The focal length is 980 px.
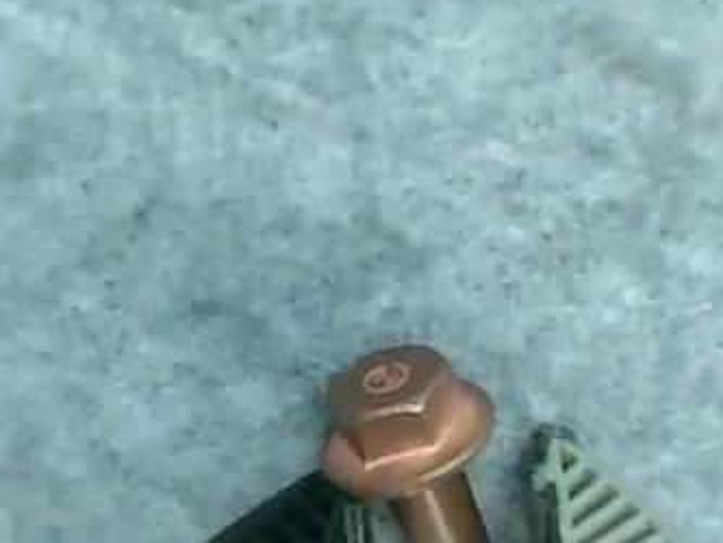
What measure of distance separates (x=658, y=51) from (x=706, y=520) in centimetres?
5.9

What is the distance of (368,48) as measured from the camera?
10.6 cm

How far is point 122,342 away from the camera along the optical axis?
0.390 ft

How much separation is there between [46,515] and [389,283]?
5.5 cm

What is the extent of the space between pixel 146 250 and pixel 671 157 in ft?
0.198

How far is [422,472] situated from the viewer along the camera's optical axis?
10.4 cm

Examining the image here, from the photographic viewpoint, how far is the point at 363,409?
10.5 centimetres

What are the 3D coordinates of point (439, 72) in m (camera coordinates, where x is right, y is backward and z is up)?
(0.008, -0.107, 0.021)

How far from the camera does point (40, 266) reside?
0.116 metres

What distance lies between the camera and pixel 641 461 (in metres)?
0.119

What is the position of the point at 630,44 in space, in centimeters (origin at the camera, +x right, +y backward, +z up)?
(2.9, -10.4, 2.4)

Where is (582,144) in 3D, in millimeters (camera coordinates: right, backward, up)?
(24, -108, 14)

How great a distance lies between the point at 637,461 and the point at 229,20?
0.232ft

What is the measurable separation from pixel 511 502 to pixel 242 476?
34 millimetres

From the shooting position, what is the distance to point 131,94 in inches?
4.32

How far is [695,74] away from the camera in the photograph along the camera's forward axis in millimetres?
105

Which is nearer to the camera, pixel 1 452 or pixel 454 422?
pixel 454 422

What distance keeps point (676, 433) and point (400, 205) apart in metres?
0.044

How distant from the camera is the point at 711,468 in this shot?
119 mm
